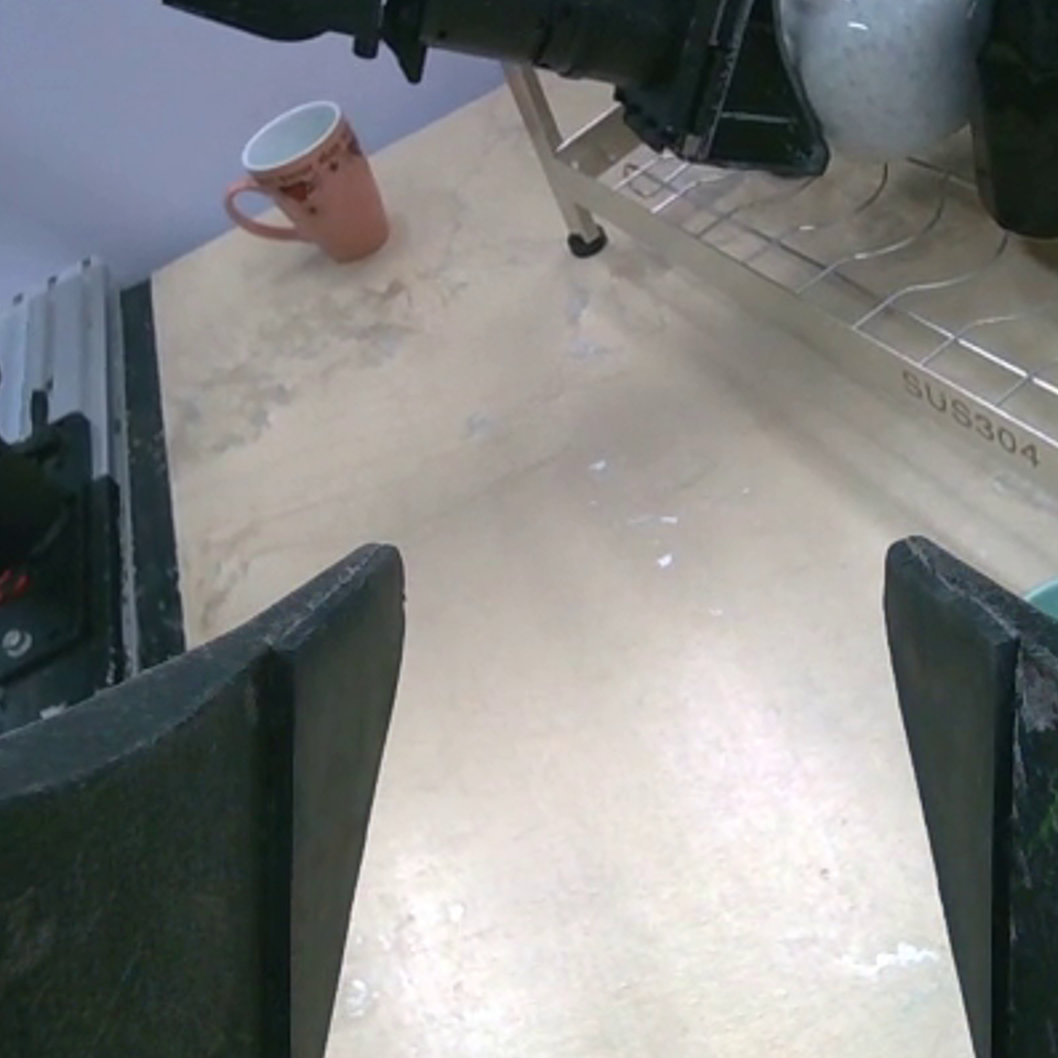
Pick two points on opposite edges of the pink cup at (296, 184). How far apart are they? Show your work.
True span ≈ 9.4 cm
Endpoints: (267, 125), (334, 259)
Span in the image = √((334 − 267)² + (259 − 125)²) = 150 px
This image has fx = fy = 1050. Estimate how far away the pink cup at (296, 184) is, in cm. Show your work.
Depth = focal length × true span / span in the image = 1050 × 9.4 / 150 = 65.8 cm
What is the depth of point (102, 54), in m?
0.712
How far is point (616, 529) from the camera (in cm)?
48.4
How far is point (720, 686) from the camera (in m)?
0.416
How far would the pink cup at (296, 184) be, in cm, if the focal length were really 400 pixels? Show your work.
Depth = focal length × true span / span in the image = 400 × 9.4 / 150 = 25.1 cm
